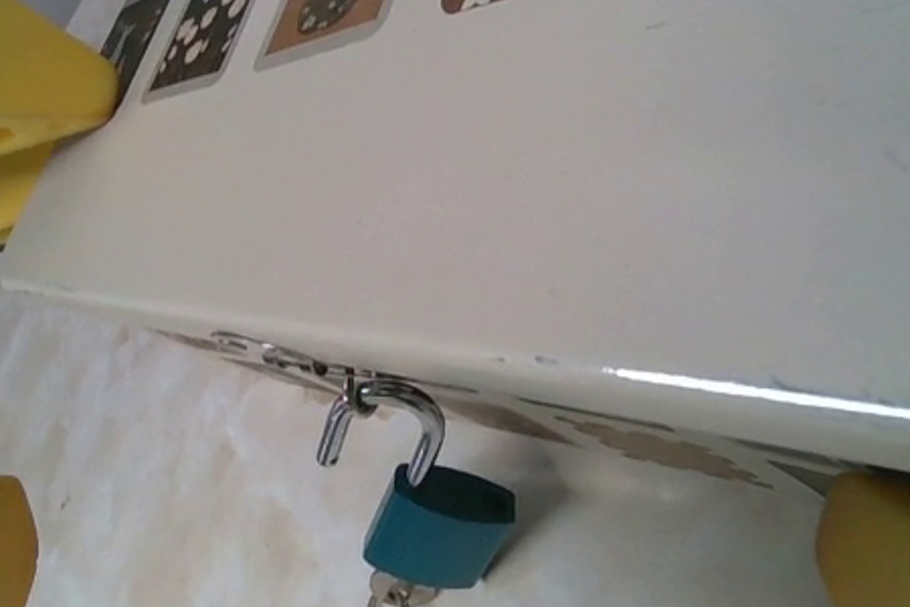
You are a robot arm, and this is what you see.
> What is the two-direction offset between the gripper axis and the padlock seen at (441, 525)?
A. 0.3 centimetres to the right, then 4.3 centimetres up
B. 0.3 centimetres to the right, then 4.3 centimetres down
B. 0.3 centimetres to the right, then 4.3 centimetres down
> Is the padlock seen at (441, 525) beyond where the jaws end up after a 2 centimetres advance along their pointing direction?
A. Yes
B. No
A. Yes
